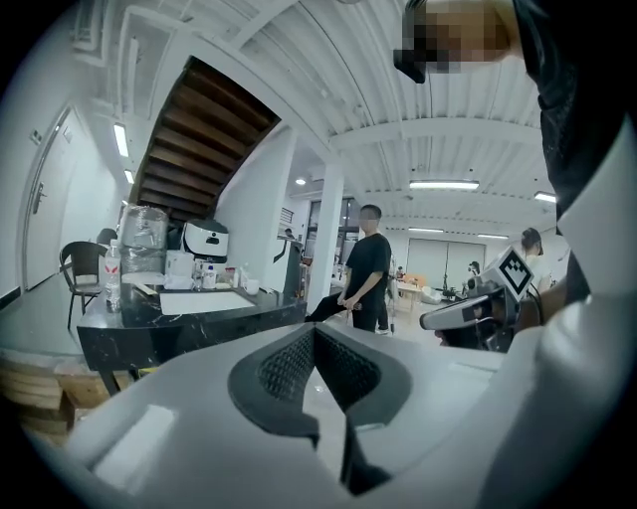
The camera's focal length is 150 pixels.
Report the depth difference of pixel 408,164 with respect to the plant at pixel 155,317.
I can't spot any plant.

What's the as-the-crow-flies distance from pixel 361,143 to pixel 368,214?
1.2 metres

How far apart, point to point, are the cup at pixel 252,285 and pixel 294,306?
0.3 metres

